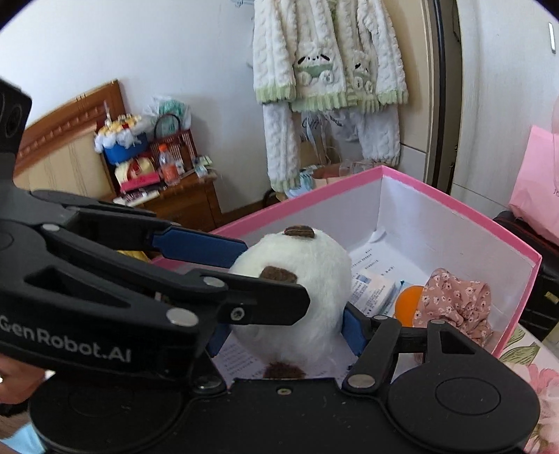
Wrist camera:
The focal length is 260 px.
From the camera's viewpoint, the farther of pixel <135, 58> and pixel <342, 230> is pixel <135, 58>.
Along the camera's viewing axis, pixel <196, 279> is 7.6 cm out.
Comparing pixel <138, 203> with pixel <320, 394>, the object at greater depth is pixel <138, 203>.
